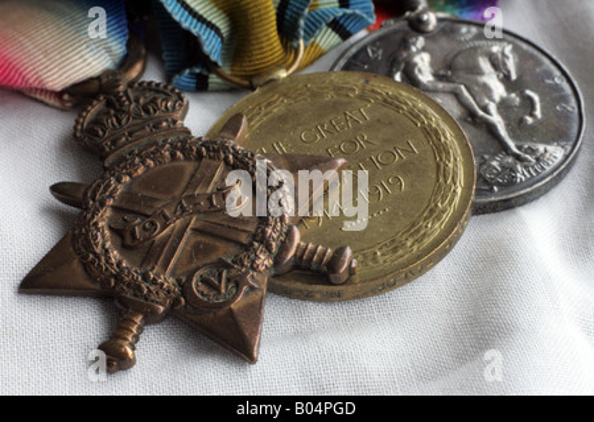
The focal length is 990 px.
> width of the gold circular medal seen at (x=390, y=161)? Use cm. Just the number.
3.3
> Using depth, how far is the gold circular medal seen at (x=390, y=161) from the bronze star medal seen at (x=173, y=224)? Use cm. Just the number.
3.0
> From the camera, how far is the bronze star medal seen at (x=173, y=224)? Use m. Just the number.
0.126
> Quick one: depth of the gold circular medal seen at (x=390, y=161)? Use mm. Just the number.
133
